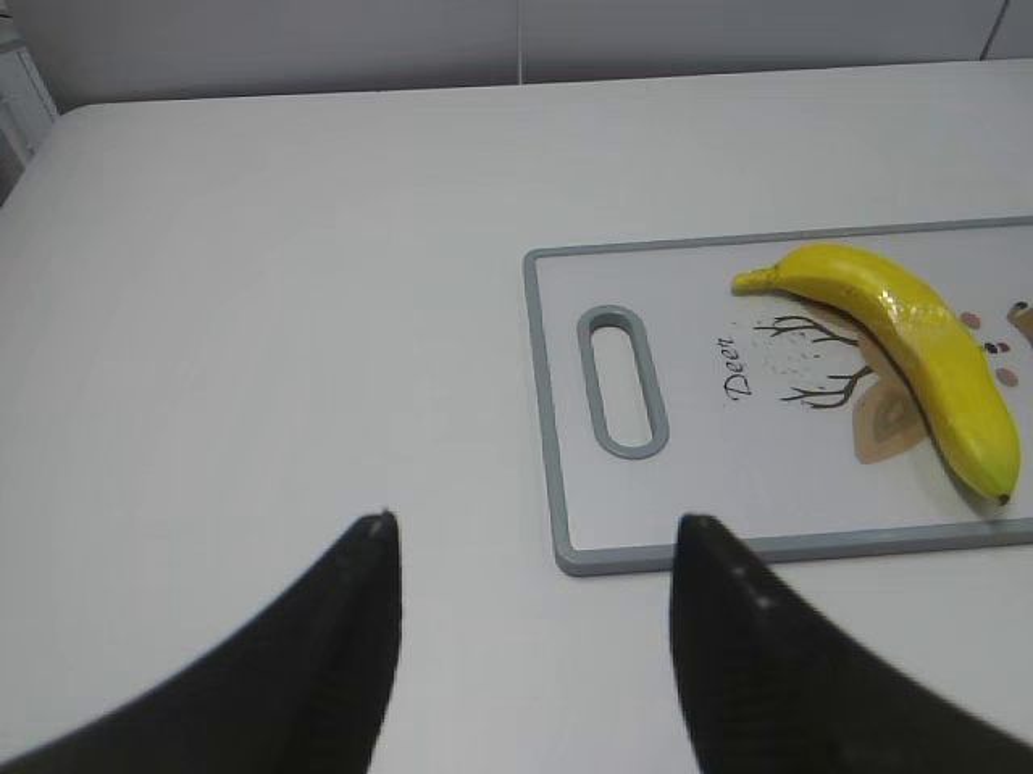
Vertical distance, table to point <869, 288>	0.03 meters.
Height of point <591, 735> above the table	0.00 meters.
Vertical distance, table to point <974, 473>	0.03 meters.
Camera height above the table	0.34 meters.
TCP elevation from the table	0.23 meters.
